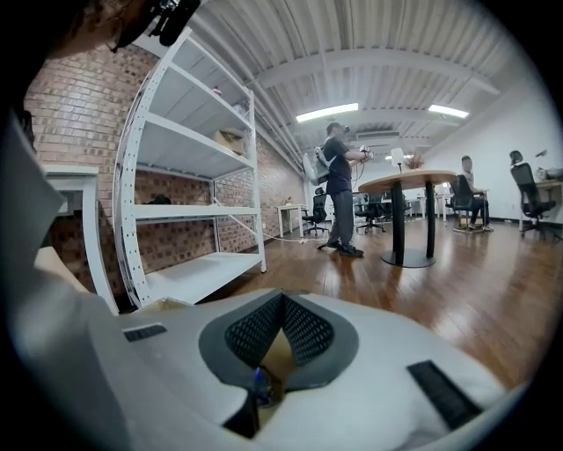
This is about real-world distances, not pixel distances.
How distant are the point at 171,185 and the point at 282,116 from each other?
3194mm

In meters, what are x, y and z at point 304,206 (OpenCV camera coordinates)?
(0.632, -0.408, 3.441)

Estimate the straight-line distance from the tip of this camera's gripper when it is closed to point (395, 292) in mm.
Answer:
949

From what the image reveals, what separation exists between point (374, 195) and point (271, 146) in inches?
112.28

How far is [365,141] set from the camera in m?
3.438

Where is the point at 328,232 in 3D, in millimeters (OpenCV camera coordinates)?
(1172, 264, 3157)

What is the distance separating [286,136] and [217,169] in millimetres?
3031

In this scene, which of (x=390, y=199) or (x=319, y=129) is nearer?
(x=319, y=129)

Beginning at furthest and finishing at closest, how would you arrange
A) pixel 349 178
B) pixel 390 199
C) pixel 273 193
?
pixel 390 199
pixel 273 193
pixel 349 178

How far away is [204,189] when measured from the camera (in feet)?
4.427

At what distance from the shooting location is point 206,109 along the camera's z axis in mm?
785

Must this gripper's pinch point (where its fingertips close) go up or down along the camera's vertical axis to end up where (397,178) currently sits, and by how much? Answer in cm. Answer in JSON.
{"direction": "up", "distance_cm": 36.1}

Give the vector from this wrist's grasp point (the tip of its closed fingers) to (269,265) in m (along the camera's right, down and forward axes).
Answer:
(-0.112, 0.417, 1.300)

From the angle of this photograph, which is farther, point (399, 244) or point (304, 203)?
point (304, 203)

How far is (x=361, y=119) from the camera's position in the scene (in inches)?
100.81

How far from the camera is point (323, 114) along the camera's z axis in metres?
2.068

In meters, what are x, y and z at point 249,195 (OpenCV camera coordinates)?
(-0.520, -0.451, 2.176)

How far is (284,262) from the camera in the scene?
1.446 meters

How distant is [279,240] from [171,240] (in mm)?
2135

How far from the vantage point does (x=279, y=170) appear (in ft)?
11.798

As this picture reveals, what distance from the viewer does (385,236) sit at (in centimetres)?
202.4

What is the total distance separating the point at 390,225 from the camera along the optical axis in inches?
120.66

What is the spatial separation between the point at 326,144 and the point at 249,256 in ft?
4.651

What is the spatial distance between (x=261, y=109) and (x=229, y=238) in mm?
2472

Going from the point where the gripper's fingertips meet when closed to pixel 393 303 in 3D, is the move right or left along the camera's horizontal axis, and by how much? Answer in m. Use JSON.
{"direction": "right", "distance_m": 0.619}

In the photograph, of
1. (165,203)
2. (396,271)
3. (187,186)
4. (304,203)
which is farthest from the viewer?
(304,203)

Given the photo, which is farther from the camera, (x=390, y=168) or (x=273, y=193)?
(x=390, y=168)
